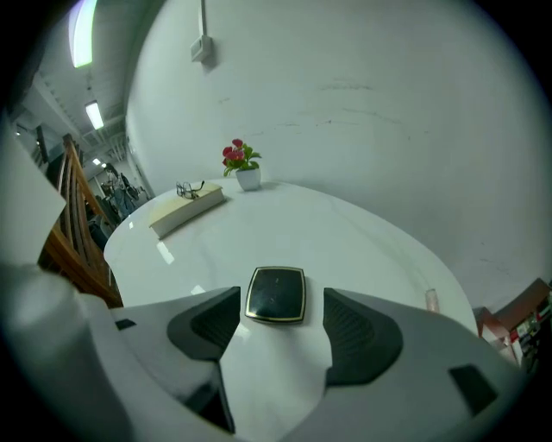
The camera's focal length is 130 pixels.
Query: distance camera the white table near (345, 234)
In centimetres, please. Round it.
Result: About 22 cm
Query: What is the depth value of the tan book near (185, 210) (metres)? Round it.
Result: About 0.31 m
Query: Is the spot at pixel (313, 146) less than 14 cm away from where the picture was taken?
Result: No
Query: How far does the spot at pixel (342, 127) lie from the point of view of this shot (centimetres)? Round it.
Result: About 25 cm
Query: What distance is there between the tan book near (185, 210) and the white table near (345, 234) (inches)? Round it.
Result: About 15 in
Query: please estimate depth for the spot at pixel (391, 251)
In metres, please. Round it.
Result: About 0.17 m
